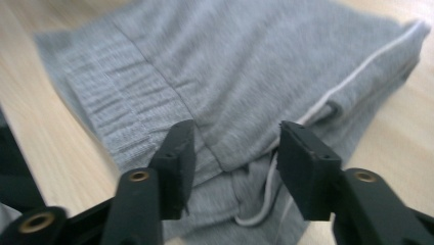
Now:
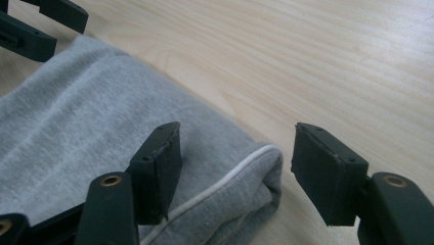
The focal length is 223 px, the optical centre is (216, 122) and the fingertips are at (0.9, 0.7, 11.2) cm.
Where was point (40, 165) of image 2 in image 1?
[241, 16]
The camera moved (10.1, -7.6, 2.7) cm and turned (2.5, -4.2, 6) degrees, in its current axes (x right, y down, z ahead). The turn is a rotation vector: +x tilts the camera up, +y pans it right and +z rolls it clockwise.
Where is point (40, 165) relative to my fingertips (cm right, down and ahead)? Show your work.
Match in image 1: (241, 16)
Lens distortion: small
With the camera's turn undone = (241, 16) rotated by (-2.5, 4.2, -6) degrees = (246, 24)
Shift in x = 246 - 40 = 206 px
Pixels from centre = 246 - 216 = 30 px
Depth = (focal length · move right - pixels from centre · move ahead) / shift = (223 · 10.1 - 30 · 2.7) / 206 = (2252.3 - 81) / 206 = 2171.3 / 206 = 10.5 cm
Right of the camera = (x - centre x) · depth / focal length = (40 - 216) · 10.5 / 223 = -8.3 cm
Down from the camera = (y - centre y) · depth / focal length = (165 - 122) · 10.5 / 223 = 2.0 cm
From the fingertips = (right, down, depth) - fingertips = (-8.3, 2.0, 10.5) - (0.9, 0.7, 11.2) = (-9.2, 1.3, -0.7) cm
Between the fingers? no
